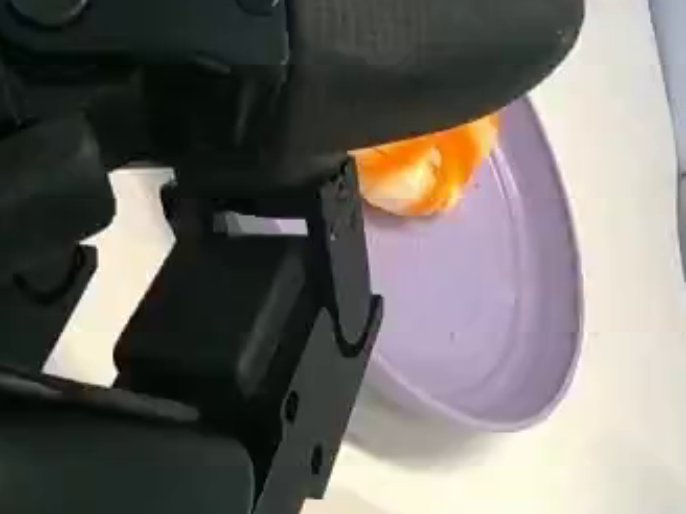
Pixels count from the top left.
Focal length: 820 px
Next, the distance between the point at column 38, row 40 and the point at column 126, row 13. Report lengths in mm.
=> 8 millimetres
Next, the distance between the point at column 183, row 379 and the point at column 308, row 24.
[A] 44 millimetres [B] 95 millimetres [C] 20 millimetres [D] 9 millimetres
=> [A] 44 millimetres
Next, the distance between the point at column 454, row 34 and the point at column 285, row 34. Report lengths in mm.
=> 20 millimetres
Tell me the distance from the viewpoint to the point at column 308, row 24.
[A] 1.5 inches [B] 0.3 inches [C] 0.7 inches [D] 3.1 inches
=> [D] 3.1 inches
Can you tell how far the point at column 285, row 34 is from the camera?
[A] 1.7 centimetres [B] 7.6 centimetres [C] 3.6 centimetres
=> [B] 7.6 centimetres
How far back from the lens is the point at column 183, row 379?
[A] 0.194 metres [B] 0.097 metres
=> [B] 0.097 metres
